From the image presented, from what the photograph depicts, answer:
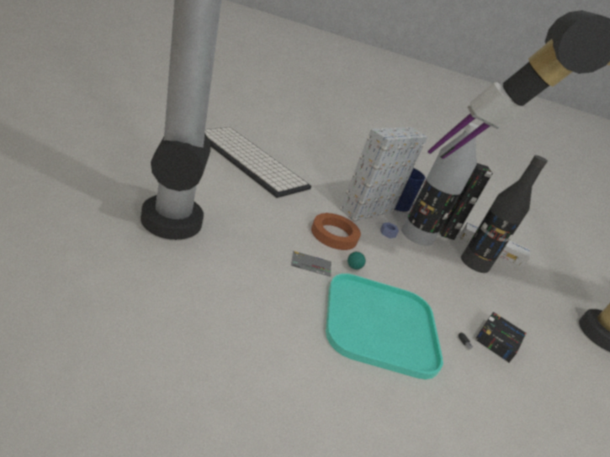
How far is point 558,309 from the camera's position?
3.604 ft

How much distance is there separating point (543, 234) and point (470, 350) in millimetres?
731

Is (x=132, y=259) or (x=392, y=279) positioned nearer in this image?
(x=132, y=259)

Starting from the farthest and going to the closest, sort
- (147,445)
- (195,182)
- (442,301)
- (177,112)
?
(442,301) > (195,182) > (177,112) > (147,445)

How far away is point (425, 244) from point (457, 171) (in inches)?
8.14

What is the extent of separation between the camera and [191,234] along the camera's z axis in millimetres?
908

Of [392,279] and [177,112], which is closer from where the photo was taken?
[177,112]

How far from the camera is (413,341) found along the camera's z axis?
85.3 centimetres

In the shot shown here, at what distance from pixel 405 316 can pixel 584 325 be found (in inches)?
17.93

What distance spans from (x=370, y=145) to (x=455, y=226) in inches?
13.12

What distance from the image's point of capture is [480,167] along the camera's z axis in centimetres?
113.2

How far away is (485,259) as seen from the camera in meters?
1.11

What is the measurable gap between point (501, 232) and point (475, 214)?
1.166 feet

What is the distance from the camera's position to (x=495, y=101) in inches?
31.71

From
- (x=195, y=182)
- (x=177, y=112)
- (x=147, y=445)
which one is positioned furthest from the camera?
(x=195, y=182)

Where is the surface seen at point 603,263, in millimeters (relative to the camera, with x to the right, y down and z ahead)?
(893, 104, 1390)

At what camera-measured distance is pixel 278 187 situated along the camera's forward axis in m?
1.16

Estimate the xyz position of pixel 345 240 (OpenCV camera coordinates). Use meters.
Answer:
(0.090, 0.027, 1.030)

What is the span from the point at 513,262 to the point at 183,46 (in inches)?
38.38

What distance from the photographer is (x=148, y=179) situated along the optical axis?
1.05m

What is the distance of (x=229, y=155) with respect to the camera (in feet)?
4.04

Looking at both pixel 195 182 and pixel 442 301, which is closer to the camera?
pixel 195 182

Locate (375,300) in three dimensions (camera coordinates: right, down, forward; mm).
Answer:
(141, 144, 920)
